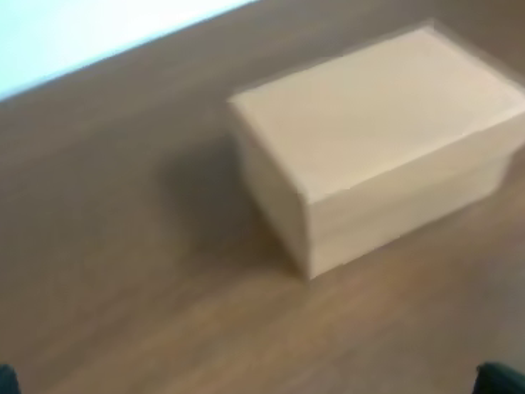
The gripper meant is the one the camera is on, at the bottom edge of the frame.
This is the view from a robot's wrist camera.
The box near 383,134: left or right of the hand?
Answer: Right.
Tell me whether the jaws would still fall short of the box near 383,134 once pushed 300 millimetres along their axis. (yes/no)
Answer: No.
